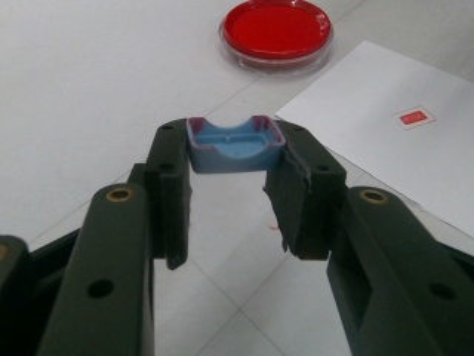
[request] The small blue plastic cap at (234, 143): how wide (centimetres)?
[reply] 1.2 cm
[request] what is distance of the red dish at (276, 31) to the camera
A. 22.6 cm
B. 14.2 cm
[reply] A.
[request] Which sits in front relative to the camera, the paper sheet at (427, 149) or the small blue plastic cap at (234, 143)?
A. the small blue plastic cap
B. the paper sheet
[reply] A.
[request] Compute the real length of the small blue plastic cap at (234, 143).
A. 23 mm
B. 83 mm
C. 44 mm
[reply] A.
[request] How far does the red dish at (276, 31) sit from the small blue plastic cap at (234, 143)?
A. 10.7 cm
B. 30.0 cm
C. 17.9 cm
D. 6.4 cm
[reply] C.
